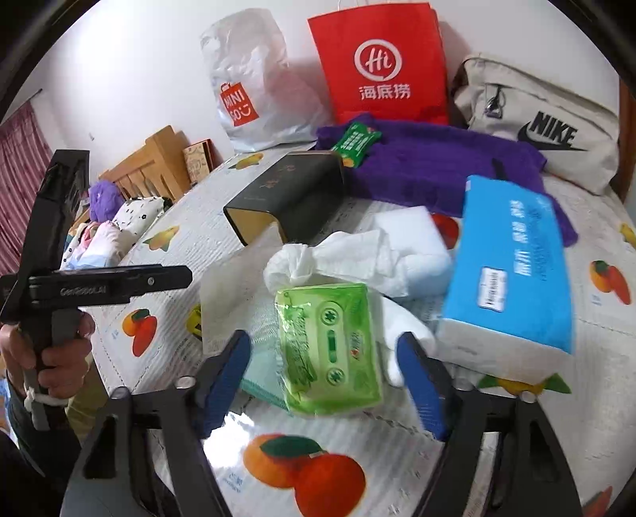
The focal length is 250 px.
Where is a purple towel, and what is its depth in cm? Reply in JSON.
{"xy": [418, 162], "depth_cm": 31.5}
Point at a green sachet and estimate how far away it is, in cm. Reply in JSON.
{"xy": [328, 345], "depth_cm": 12.4}
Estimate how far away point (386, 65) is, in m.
0.305
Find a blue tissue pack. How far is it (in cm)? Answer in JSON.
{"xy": [507, 313], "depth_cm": 9.9}
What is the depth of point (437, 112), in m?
0.338
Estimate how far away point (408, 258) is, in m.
0.155
